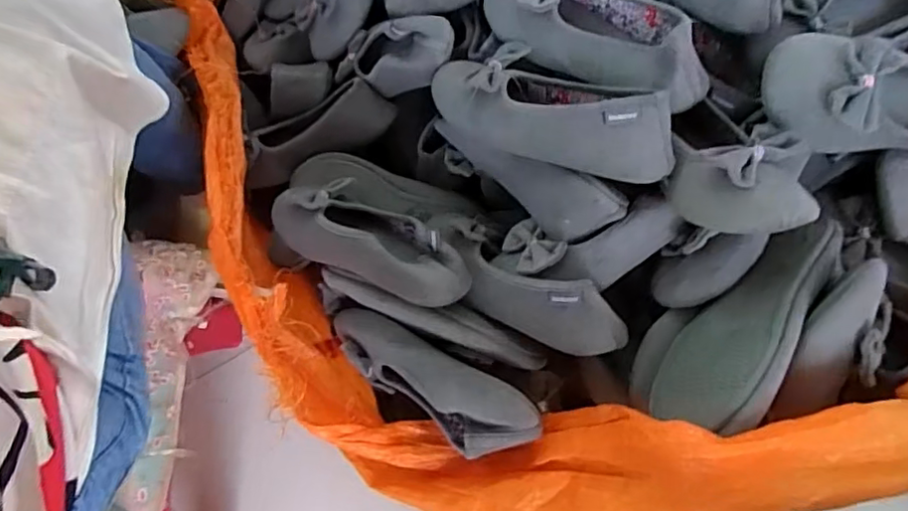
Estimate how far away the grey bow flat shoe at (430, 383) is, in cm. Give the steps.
Edges: (340, 310), (520, 445)
Real size parallel to the image plane ≈ 21.9 cm
Apparent size = sqrt((520 - 340)^2 + (445 - 310)^2) = 225 px
Focal length ≈ 590 px
Distance from the camera = focal length * real size / apparent size = 590 * 21.9 / 225 = 57.4 cm
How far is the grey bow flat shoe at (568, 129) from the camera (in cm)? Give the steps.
Edges: (432, 79), (674, 157)
Real size parallel to the image plane ≈ 23.4 cm
Apparent size = sqrt((674 - 432)^2 + (157 - 79)^2) = 254 px
Distance from the camera = focal length * real size / apparent size = 590 * 23.4 / 254 = 54.4 cm
